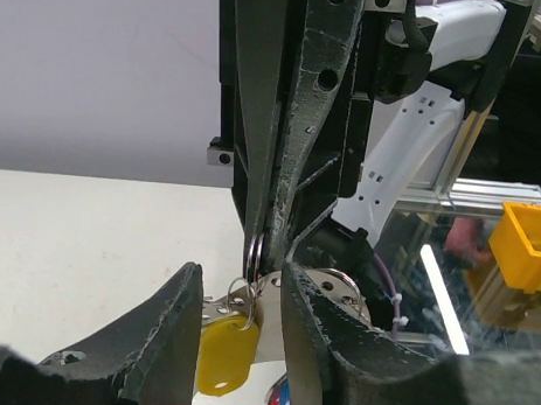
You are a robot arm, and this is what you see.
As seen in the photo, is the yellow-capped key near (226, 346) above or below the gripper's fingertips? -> below
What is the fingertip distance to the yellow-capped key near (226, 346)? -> 3 cm
